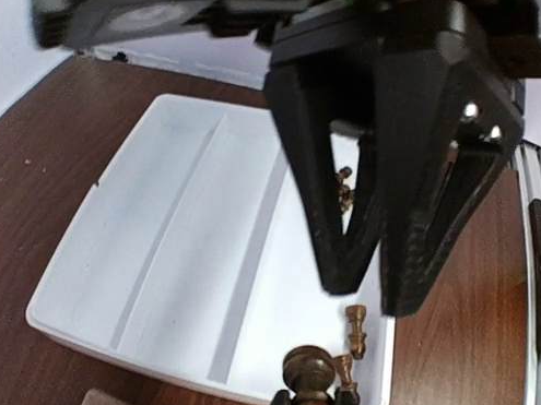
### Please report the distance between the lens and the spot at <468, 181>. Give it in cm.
Roughly 10.5 centimeters.

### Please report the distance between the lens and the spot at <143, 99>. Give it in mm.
The camera is 451 millimeters from the spot at <143, 99>.

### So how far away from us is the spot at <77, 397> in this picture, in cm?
About 23.2 centimeters.

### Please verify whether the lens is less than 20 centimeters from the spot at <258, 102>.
No

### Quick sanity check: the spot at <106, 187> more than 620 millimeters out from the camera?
No

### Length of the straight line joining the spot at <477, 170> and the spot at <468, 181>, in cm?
Straight line: 0.5 centimeters.

